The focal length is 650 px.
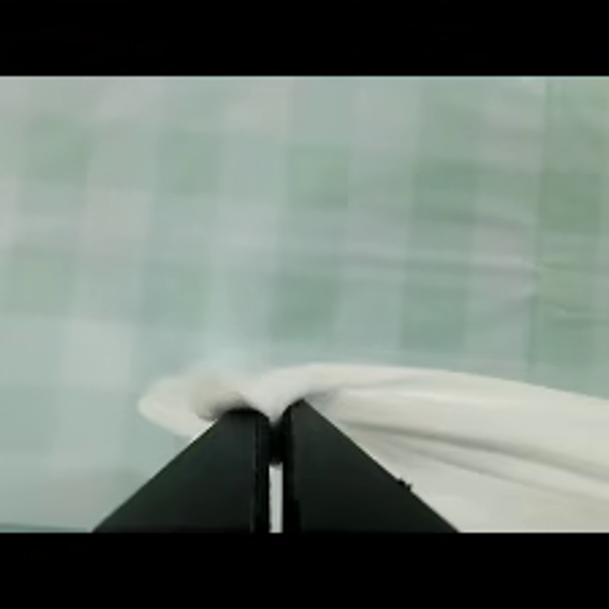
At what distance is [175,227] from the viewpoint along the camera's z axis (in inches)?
14.75

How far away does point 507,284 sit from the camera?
390 mm

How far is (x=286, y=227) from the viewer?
1.239 ft

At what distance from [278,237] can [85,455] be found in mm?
165

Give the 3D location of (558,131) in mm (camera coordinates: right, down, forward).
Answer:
(164, -110, 390)

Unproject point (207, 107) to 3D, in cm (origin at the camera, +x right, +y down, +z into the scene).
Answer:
(-4.4, -12.1, 38.1)

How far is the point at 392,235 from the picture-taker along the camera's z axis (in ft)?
1.266

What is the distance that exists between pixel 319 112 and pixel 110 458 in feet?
0.759

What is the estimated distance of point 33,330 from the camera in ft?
1.211

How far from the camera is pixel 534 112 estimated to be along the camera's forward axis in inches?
15.18

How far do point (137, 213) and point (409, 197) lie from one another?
16.0 centimetres

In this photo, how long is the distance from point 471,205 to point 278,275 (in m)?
0.124

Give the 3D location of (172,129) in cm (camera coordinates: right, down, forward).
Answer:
(-6.5, -10.8, 38.0)

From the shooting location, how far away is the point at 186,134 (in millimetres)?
379

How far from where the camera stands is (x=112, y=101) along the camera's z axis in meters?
0.381

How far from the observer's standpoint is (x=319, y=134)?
1.247ft

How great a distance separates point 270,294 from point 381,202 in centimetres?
8.6

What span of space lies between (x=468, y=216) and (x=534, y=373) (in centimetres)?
10.0
